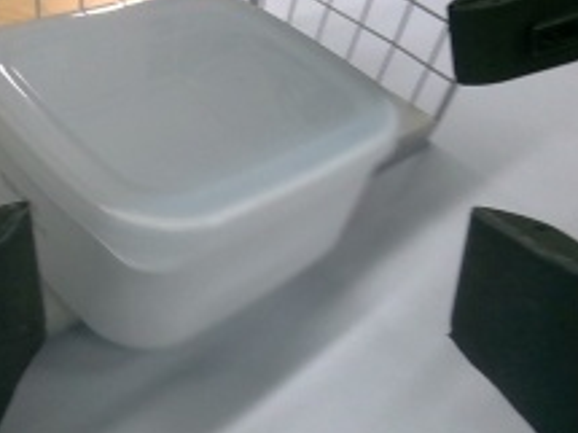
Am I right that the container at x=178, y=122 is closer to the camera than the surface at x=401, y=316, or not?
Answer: Yes.
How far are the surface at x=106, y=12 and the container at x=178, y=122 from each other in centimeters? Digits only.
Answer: 6.9
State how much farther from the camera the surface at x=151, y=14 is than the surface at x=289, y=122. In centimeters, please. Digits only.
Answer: 3.1
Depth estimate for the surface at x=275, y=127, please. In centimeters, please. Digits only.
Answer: 18.6
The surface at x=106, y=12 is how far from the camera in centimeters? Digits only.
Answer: 21.4
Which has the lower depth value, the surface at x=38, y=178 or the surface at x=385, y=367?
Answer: surface at x=38, y=178
